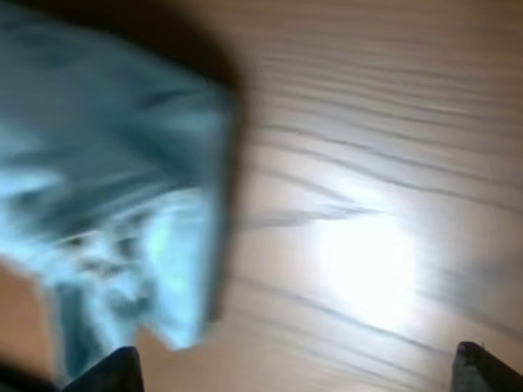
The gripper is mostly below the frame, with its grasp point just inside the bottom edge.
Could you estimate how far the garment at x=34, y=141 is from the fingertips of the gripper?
5.9 inches.
